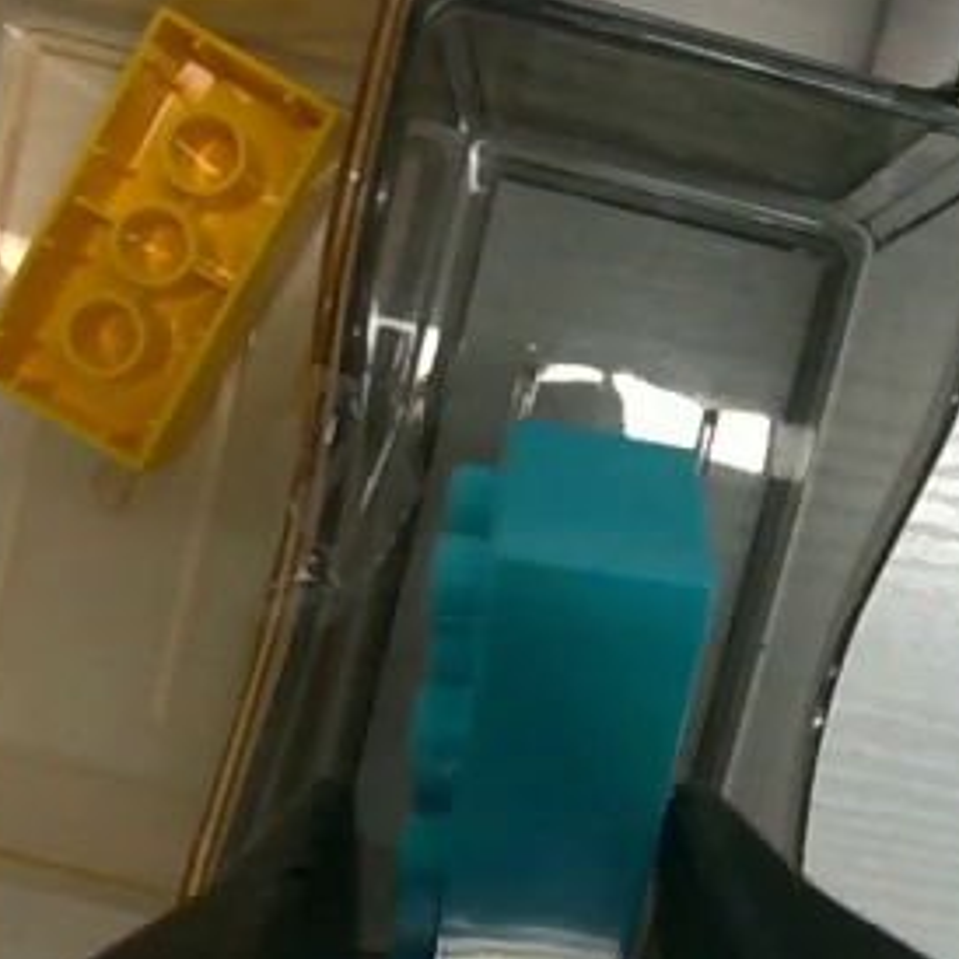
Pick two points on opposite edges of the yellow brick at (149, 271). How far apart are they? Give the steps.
True span ≈ 6.4 cm
Endpoints: (67, 425), (262, 60)
Span in the image = √((262 - 67)² + (425 - 60)²) = 414 px
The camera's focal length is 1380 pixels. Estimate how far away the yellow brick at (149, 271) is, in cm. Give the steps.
Distance from the camera = focal length × true span / span in the image = 1380 × 6.4 / 414 = 21.3 cm
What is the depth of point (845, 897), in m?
0.245
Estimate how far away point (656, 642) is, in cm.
12.8
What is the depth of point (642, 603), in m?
0.126
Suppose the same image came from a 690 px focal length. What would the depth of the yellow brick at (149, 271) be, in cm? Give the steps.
Distance from the camera = focal length × true span / span in the image = 690 × 6.4 / 414 = 10.7 cm
